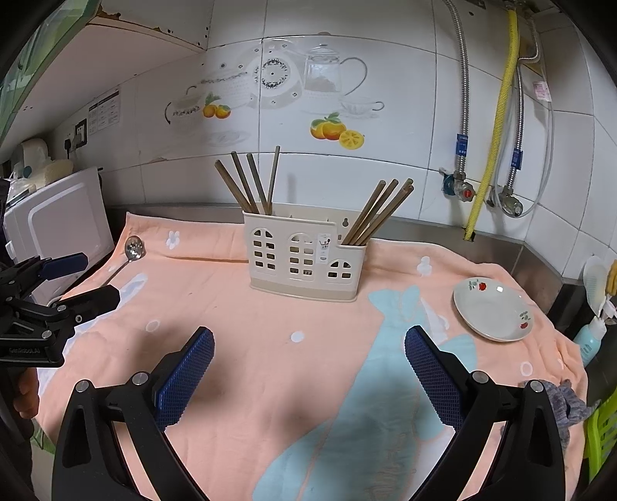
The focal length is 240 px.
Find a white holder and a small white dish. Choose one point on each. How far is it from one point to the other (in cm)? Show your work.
White holder: pixel (296, 253), depth ≈ 36.2 cm
Small white dish: pixel (493, 308), depth ≈ 35.7 cm
Offset across the image ≈ 39.9 cm
Depth offset = 36.2 - 35.7 = 0.5 cm
Distance = √(offset across the image² + depth offset²) = √(39.9² + 0.5²) = 39.9 cm
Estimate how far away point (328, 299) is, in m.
0.40
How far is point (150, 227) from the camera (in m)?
0.49
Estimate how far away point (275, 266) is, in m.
0.39
